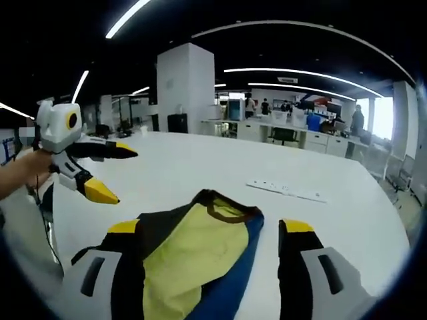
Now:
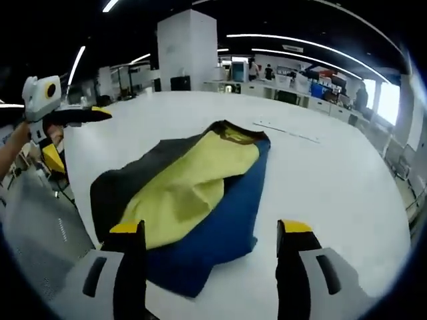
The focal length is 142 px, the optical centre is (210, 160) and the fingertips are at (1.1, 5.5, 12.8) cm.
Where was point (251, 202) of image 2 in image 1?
[231, 304]
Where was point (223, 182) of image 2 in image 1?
[200, 289]
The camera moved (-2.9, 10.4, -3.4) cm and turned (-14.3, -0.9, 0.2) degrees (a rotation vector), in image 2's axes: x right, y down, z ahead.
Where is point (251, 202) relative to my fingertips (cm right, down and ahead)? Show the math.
Match in image 1: (231, 304)
Lens distortion: too large to triangulate
Estimated depth ≈ 20.0 cm
Right of the camera ≈ 6.1 cm
Down from the camera ≈ 6.3 cm
Offset = (right, down, depth) − fingertips = (6.1, 6.3, 20.0) − (1.1, 5.5, 12.8) = (5.0, 0.8, 7.2) cm
Between the fingers? no
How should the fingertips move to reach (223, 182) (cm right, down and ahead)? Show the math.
Match in image 1: (200, 289)
Lens distortion: too large to triangulate
Estimated depth ≈ 20.7 cm
Right of the camera = (x − centre x) × depth / focal length = (223 − 210) × 20.7 / 142 = 1.9 cm
Down from the camera = (y − centre y) × depth / focal length = (182 − 160) × 20.7 / 142 = 3.2 cm
Offset = (right, down, depth) − fingertips = (1.9, 3.2, 20.7) − (1.1, 5.5, 12.8) = (0.8, -2.3, 7.9) cm
Between the fingers? no
